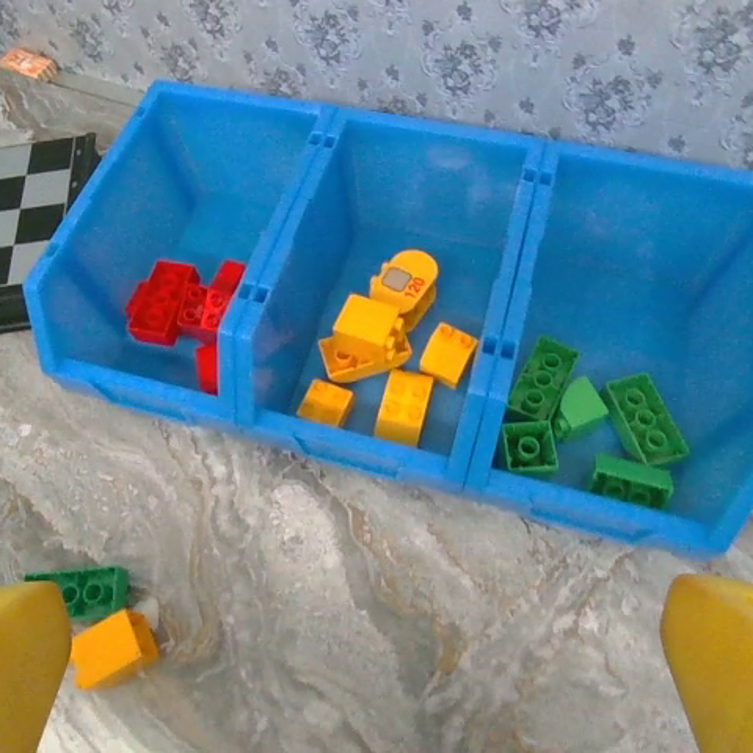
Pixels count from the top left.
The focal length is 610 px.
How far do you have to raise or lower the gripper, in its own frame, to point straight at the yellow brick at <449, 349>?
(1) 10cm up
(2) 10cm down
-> 2
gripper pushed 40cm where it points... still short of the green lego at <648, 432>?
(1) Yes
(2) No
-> 2
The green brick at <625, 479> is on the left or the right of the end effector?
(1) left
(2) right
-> 2
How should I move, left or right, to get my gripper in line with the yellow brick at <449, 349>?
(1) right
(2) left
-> 1
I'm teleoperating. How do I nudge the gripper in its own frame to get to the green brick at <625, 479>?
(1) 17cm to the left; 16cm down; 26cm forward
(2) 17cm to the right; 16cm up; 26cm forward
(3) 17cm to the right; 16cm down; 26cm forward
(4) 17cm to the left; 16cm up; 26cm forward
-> 3
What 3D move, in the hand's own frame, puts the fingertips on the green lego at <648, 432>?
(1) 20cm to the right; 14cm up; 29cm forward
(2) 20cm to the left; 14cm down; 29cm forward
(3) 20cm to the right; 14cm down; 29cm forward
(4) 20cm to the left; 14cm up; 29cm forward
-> 3
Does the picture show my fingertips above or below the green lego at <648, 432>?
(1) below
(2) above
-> 1
